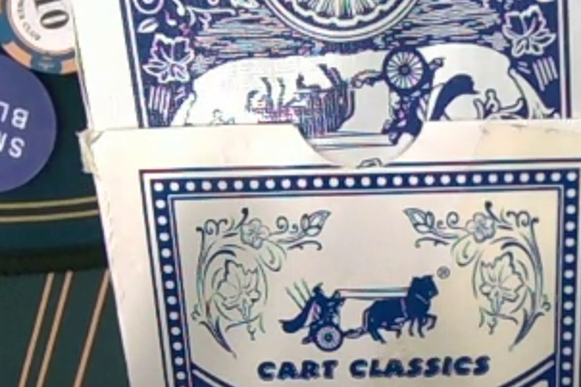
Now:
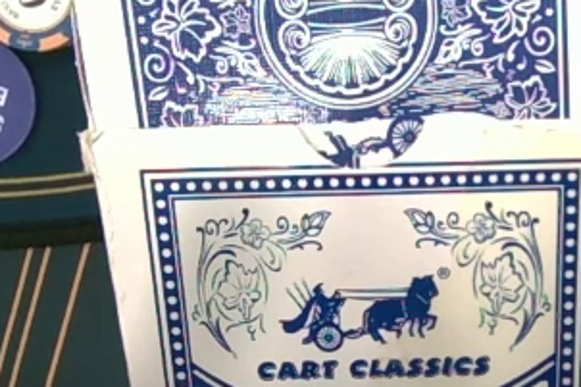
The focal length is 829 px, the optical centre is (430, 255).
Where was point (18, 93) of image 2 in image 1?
[38, 115]
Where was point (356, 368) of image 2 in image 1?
moved
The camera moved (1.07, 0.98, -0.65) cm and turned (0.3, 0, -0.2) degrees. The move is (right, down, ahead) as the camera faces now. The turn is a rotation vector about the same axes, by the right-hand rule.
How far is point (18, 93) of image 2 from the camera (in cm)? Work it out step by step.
Same point in image 1: (38, 115)
Lens distortion: small
Without the rotation = (38, 115) rotated by (-0.3, 0, 0.2) degrees = (39, 118)
Shift in y = 118 - 93 = 25 px
Pixels from centre = 118 - 255 = -137 px
Depth = (focal length · move down - pixels from centre · move ahead) / shift = (829 · 0.98 - (-137) · (-0.65)) / 25 = (812.42 - 89.05) / 25 = 723.37 / 25 = 28.9 cm
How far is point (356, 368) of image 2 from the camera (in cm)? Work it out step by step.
Same point in image 1: it moved, so can't triangulate
Depth by eye ≈ 10.5 cm
